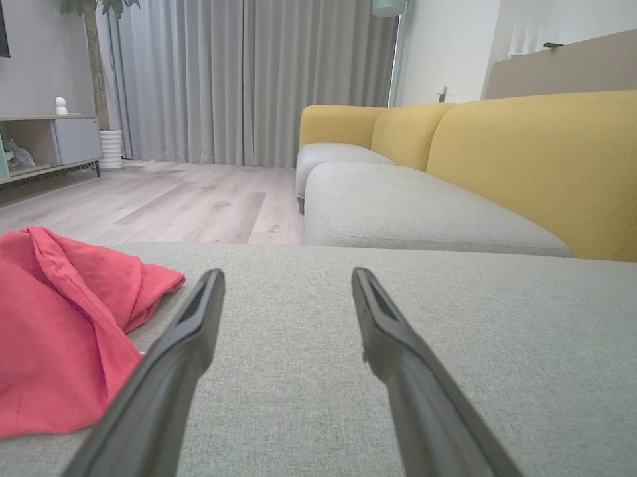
**Question:** The spot at (93, 67) is how far from the spot at (261, 75)? (in feet) No need to be exact. Answer in JSON.
**Answer:** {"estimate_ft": 5}

**Question:** Need depth of the spot at (284, 21) from the camera. (in feet) No need to be exact. Answer in JSON.
**Answer:** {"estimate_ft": 11}

**Question:** Which would the camera see as farther away: the spot at (634, 137) or the spot at (83, 226)? Answer in JSON.
**Answer:** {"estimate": "spot at (83, 226)"}

**Question:** Compute the depth of the spot at (93, 67) in camera coordinates. (in feet) No need to be exact. Answer in JSON.
**Answer:** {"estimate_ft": 9}

**Question:** How far is the spot at (284, 21) from the spot at (486, 37)? (in feet) No need to be exact. Answer in JSON.
**Answer:** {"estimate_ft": 7}

